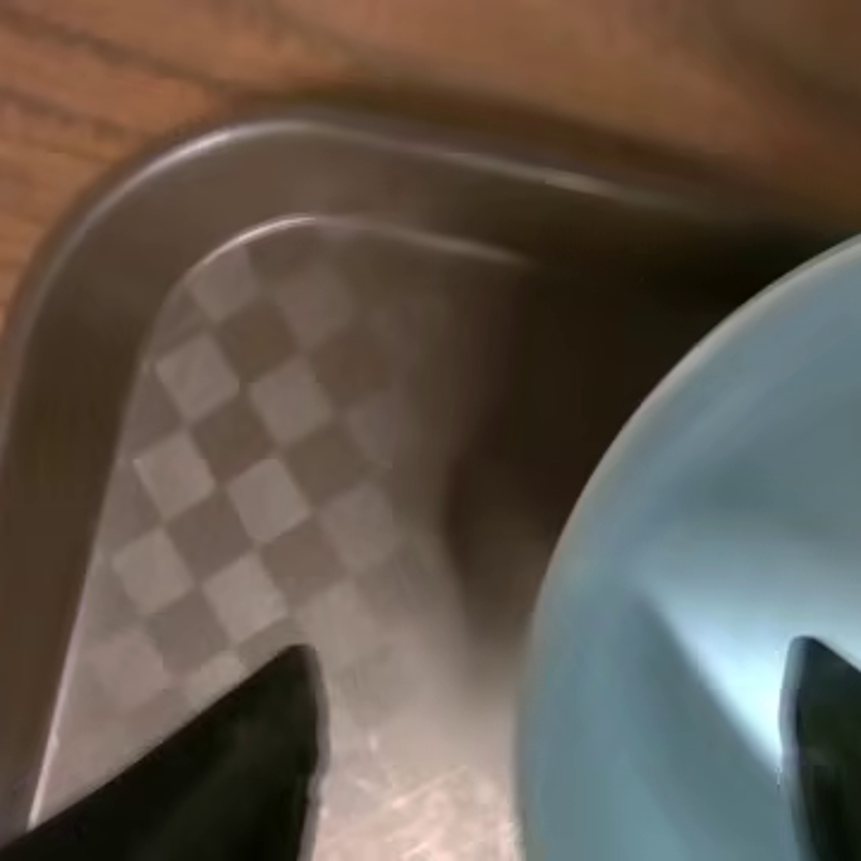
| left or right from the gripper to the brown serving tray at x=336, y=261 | left |
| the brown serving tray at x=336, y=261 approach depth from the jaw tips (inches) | 2.6 |
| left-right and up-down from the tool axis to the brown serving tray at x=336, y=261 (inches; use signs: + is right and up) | (-1.4, 1.6) |
